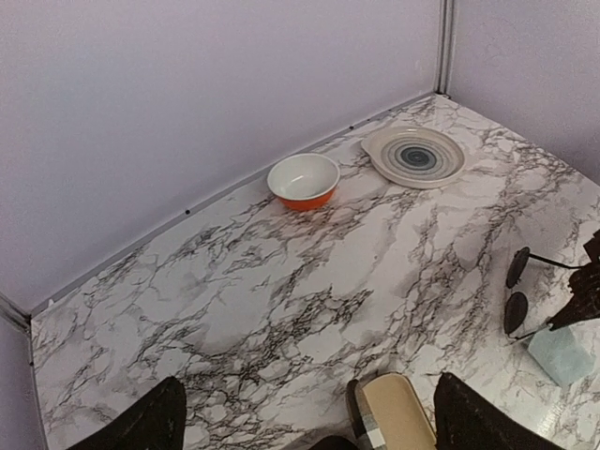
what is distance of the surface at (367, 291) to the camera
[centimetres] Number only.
41.9
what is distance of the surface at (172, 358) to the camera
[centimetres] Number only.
38.5
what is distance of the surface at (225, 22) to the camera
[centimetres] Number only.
42.3
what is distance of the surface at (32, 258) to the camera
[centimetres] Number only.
43.3
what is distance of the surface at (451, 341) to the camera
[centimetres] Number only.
35.4
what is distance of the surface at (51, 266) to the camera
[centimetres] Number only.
46.8
